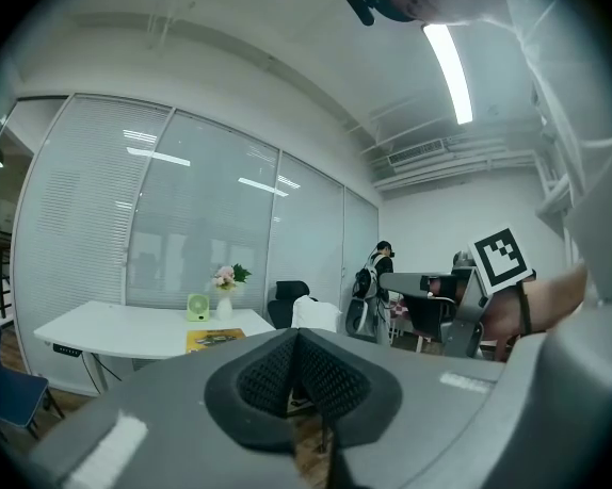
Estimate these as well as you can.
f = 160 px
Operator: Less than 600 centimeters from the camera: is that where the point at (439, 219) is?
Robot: Yes
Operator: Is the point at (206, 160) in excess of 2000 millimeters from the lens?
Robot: No
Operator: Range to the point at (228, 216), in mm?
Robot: It's 1183 millimeters away.
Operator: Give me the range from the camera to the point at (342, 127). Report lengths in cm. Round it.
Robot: Roughly 238 centimeters from the viewpoint.
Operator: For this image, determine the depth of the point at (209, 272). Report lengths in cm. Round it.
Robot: Maybe 106 centimeters.
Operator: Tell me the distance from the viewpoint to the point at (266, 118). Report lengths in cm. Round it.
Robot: About 143 centimeters from the camera.
